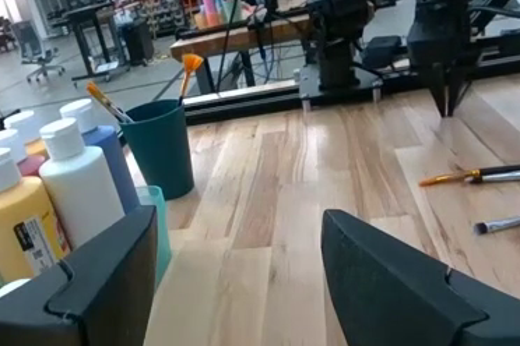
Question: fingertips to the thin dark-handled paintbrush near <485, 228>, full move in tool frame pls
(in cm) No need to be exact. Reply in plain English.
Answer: The fingertips will meet the thin dark-handled paintbrush near <485, 228> after a gripper-frame move of 19cm to the right, 10cm down and 19cm forward.

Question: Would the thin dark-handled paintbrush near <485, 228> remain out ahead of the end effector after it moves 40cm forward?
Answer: no

